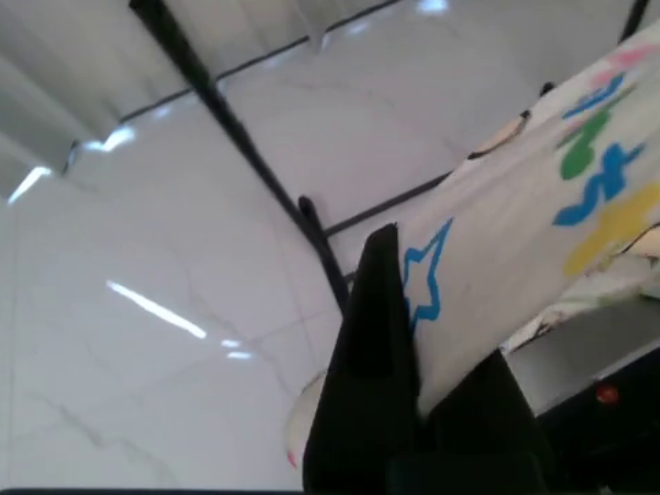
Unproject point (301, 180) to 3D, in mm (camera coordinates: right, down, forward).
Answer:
(-74, -184, 1245)

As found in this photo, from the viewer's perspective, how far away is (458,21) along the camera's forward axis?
1347mm

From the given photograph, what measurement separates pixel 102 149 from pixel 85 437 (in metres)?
0.866

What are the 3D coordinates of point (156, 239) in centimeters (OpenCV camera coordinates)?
(-48.3, -2.1, 128.6)

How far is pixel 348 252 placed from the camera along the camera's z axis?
44.04 inches

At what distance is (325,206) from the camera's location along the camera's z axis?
119.0 centimetres

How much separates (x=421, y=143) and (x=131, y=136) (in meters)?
0.922

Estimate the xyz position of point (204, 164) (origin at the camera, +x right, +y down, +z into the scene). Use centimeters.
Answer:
(-36.9, -24.6, 135.3)

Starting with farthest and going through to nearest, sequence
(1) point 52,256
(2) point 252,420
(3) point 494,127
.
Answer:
1. (1) point 52,256
2. (3) point 494,127
3. (2) point 252,420

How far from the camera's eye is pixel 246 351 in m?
1.082

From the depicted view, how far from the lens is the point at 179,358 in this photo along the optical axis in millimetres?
1123

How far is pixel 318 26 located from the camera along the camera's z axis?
4.597 ft

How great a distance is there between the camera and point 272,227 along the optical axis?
1.205 m

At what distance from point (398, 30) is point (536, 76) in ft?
1.498

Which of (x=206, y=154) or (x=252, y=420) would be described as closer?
(x=252, y=420)

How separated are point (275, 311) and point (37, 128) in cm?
93.9

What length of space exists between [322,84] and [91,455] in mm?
1164

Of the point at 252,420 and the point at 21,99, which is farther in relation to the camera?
the point at 21,99

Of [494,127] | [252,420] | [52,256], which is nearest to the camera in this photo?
[252,420]

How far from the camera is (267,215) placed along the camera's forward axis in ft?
4.020

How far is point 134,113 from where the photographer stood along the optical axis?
148.4cm

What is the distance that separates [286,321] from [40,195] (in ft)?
3.101

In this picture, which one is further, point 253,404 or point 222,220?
point 222,220
